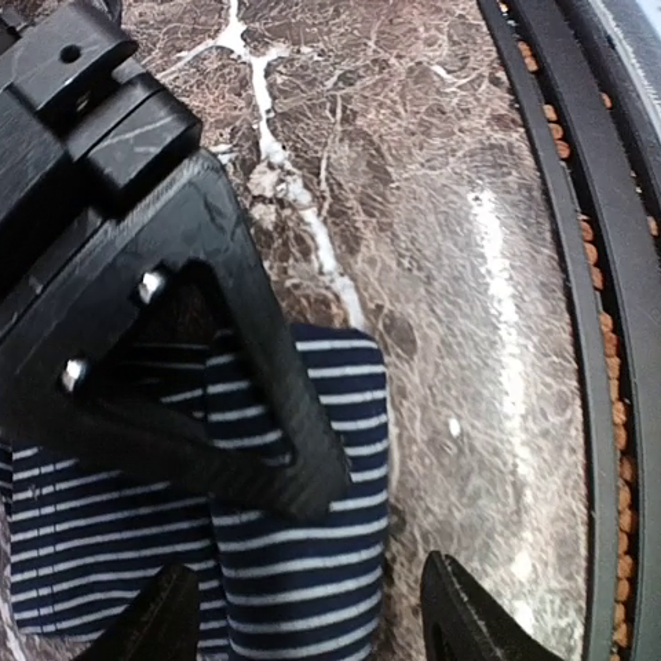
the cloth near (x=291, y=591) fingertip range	10 millimetres
